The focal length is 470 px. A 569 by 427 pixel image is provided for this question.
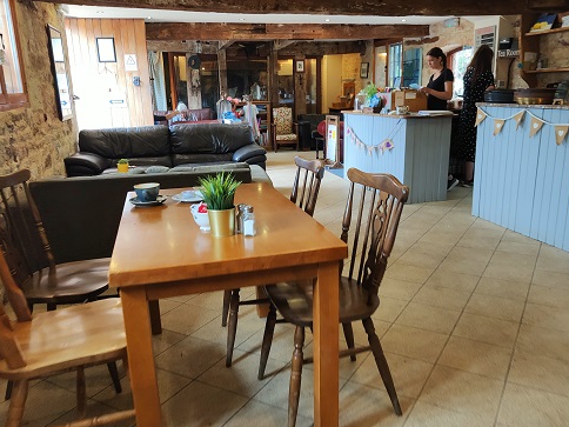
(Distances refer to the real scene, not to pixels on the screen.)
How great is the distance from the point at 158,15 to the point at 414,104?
426cm

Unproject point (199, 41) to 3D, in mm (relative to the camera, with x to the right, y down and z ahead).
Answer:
(-1881, -3807, 10497)

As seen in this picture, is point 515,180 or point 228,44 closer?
point 515,180

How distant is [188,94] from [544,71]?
7792mm

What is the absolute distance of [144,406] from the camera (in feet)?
4.78

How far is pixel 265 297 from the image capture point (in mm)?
2501

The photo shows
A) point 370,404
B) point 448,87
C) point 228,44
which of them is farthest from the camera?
point 228,44

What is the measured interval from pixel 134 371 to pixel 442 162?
4.50 meters

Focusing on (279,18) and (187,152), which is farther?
(279,18)

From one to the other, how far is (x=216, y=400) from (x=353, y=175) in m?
1.11

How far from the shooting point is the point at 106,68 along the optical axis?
7.14 m

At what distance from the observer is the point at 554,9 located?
17.4ft

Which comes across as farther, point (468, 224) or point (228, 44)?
point (228, 44)

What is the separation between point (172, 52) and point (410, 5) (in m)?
6.78

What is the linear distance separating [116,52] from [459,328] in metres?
6.60

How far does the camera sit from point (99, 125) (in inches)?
289

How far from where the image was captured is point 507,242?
376cm

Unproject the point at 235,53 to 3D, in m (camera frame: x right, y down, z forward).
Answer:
(-1.13, -3.72, 10.97)

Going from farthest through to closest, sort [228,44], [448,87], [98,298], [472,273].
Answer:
1. [228,44]
2. [448,87]
3. [472,273]
4. [98,298]

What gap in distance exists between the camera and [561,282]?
2.95m

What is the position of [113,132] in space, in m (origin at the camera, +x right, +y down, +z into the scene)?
(-2.13, -1.01, 5.93)

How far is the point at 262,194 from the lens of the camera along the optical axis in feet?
7.56

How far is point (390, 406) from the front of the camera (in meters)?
1.86
